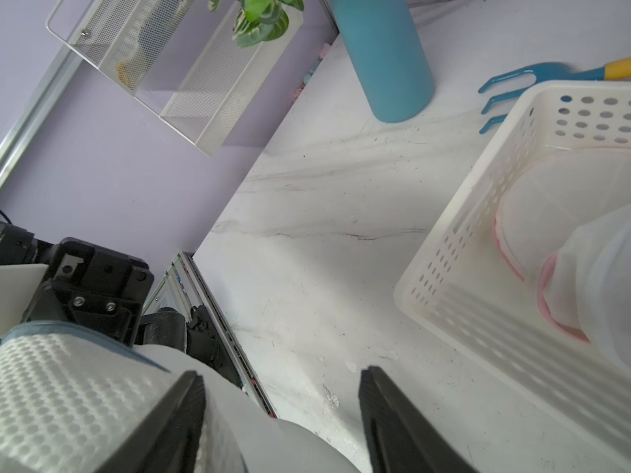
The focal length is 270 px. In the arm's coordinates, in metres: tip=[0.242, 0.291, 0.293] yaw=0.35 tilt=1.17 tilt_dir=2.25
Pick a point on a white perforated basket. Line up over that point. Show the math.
White perforated basket: pixel (438, 261)
Going straight down, the gripper lands at: (441, 411)
Offset right in the image ≈ 0.047 m
Offset up in the image ≈ 0.122 m
Image right, in the arm's axes = (cos(yaw), sin(yaw)) = (cos(0.35), sin(0.35)) = (0.939, 0.343)
Image up, in the arm's axes = (-sin(yaw), cos(yaw)) = (-0.343, 0.939)
Move = offset right × image right + offset up × image up = 0.047 × (0.939, 0.343) + 0.122 × (-0.343, 0.939) = (0.002, 0.131) m
Goal = tip + move = (0.242, 0.291) + (0.002, 0.131) = (0.244, 0.422) m
Distance to move = √(0.002² + 0.131²) = 0.131 m
Lined up to begin with (within 0.02 m)? 0.131 ≥ 0.02, so no
